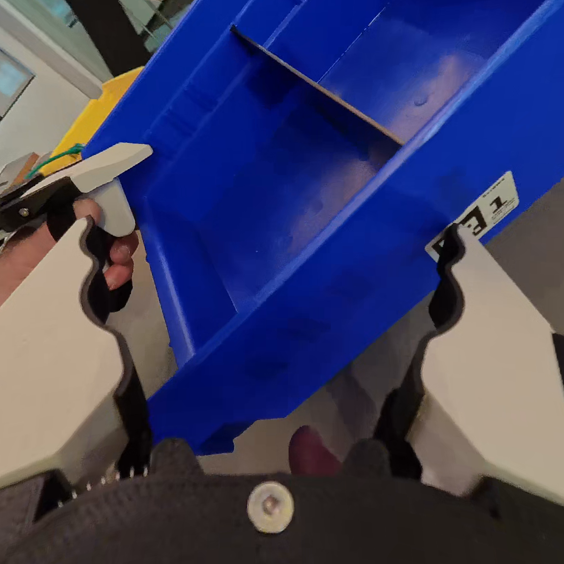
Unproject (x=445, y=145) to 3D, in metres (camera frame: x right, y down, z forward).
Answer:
(0.046, -0.039, 0.105)

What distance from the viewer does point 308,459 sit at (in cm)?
22.8

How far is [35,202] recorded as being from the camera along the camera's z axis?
0.238 m

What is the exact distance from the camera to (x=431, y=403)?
7.1 centimetres

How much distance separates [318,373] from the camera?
171 mm

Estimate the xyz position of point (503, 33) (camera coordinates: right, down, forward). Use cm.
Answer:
(11.8, -13.3, 19.4)

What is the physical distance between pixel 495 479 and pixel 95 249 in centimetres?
11.5

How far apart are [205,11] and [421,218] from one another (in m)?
0.208

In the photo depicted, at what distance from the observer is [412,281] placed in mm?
149

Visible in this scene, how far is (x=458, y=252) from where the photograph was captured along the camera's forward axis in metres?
0.111

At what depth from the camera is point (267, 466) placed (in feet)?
0.802

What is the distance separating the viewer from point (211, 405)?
0.503 feet

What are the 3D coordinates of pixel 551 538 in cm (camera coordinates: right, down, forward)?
(3.6, 3.4, 5.5)

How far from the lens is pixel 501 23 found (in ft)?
0.643
